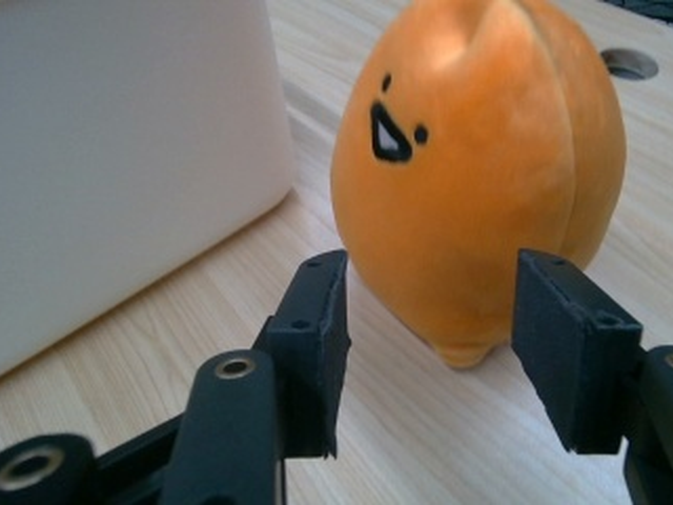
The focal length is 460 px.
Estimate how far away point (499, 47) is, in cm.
12.0
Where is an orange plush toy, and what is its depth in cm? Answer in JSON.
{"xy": [478, 163], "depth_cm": 14.2}
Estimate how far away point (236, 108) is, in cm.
20.6
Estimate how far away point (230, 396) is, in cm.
6.3
